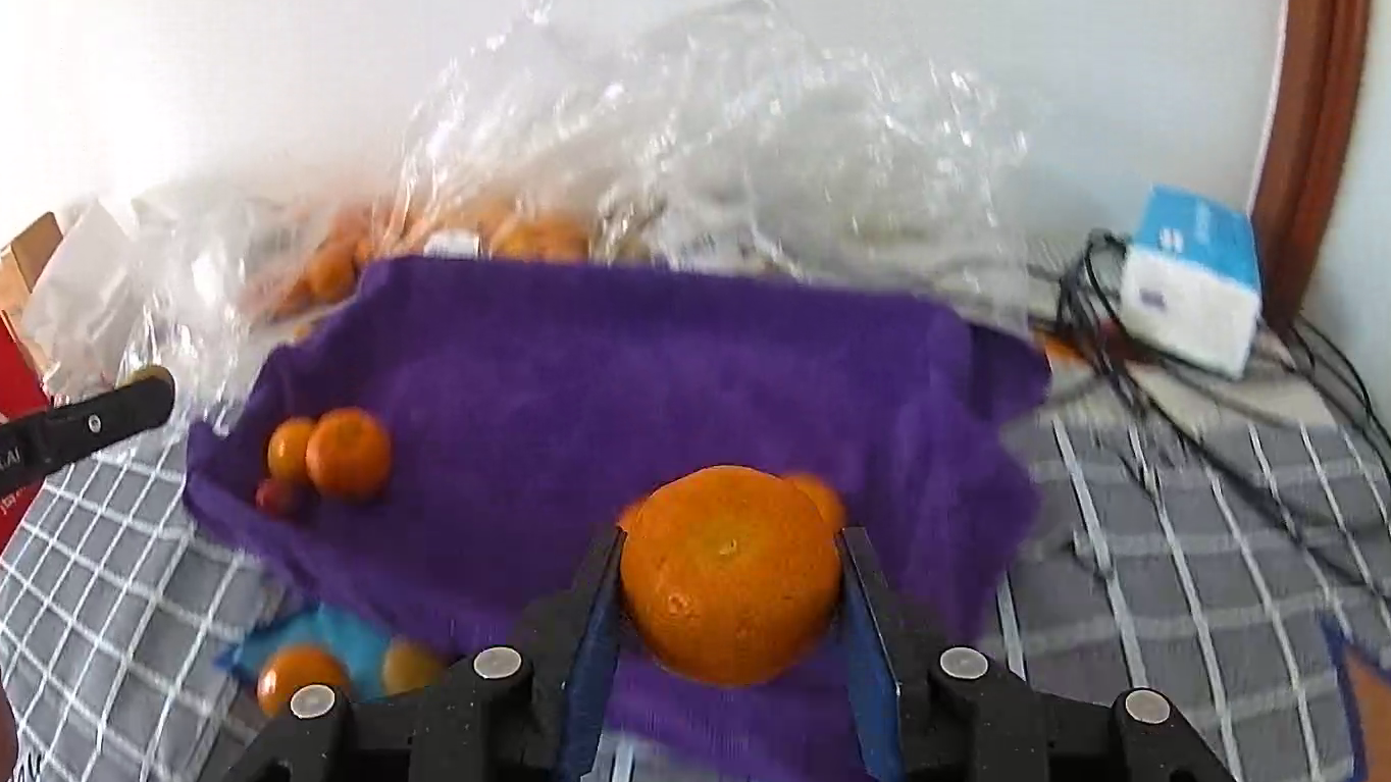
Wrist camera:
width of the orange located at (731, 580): 3.5 cm.
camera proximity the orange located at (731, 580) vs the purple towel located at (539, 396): The orange.
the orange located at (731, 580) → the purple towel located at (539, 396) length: 22.7 cm.
